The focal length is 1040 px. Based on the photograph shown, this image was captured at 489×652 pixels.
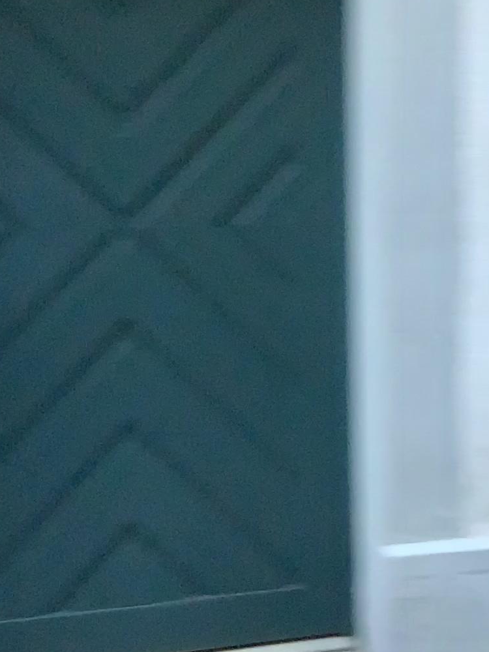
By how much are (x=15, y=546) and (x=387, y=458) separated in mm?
865

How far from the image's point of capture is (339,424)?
8.06 ft

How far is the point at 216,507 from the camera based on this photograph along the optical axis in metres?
2.49

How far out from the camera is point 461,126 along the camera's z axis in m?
2.21

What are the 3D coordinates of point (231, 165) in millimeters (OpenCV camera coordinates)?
(-30, -370, 2390)

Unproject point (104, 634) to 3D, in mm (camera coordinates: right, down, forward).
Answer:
(-320, 706, 2483)

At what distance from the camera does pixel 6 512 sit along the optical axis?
94.3 inches

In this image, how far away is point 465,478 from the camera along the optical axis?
93.5 inches

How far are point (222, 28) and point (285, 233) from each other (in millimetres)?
495

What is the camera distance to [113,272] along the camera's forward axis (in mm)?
2383

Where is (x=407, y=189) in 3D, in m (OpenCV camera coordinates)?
(0.37, -0.31, 2.34)

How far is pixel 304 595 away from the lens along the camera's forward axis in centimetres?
254

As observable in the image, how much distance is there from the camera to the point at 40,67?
2.29 meters

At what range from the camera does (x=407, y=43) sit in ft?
7.54

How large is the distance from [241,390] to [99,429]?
335 millimetres
